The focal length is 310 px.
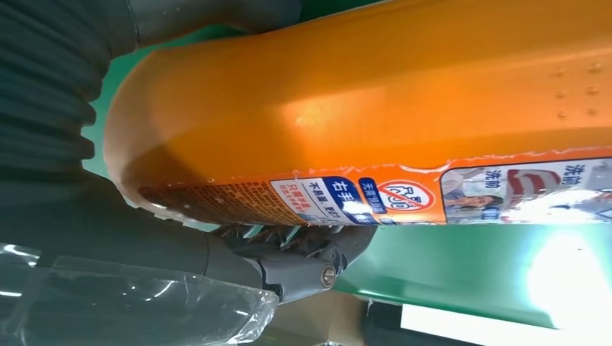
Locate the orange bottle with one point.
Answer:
(375,122)

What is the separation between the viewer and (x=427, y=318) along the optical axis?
1.853ft

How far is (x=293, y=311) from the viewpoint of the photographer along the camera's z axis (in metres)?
0.69
